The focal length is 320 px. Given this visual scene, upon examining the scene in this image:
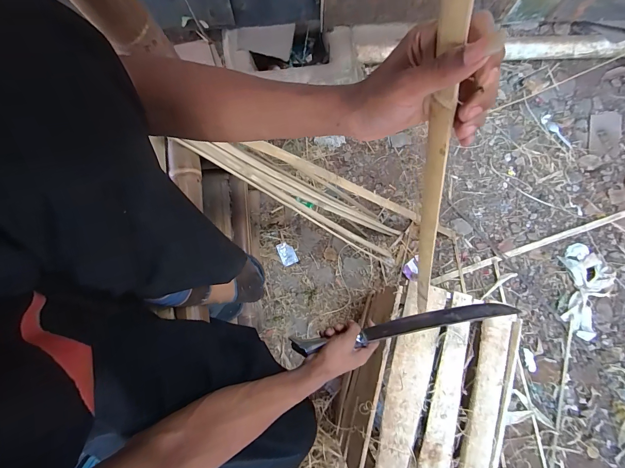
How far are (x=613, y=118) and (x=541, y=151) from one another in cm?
38.2

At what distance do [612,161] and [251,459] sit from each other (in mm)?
1774

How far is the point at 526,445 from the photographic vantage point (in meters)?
1.18

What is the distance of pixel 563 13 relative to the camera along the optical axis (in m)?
1.34

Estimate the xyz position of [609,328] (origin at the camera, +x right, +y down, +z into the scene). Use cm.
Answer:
(116.1, 36.9, 125.4)

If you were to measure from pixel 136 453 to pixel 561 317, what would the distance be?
147.2 cm

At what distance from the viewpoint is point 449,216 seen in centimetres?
131.2

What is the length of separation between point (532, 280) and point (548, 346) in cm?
25.0

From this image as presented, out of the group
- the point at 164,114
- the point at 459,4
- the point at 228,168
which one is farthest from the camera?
the point at 228,168

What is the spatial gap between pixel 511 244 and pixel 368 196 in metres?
0.76

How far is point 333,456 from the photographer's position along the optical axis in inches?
42.07

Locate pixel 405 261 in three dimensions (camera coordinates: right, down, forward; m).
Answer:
(0.360, 0.105, 1.242)

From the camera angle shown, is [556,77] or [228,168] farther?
[556,77]

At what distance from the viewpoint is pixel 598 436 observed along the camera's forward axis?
118.7cm

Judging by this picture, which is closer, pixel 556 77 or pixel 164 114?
pixel 164 114

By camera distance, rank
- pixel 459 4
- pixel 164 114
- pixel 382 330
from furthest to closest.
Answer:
1. pixel 382 330
2. pixel 164 114
3. pixel 459 4

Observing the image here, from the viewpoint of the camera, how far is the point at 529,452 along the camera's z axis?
1173 mm

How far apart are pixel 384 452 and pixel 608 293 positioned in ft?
3.79

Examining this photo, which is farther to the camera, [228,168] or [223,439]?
[228,168]

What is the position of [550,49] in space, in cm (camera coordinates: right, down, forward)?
(104.2, -80.7, 140.7)

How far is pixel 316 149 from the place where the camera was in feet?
4.40

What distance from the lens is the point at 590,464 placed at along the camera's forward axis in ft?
3.83

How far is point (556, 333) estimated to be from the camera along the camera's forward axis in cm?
123.2
